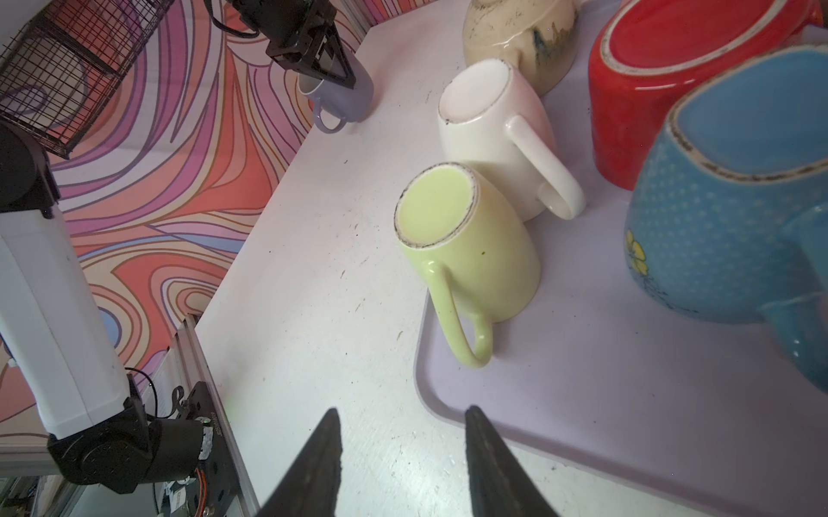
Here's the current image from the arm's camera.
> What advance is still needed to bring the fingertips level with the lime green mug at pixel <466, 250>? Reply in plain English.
83 millimetres ahead.
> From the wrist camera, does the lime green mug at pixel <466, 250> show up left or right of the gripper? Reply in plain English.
Hmm, right.
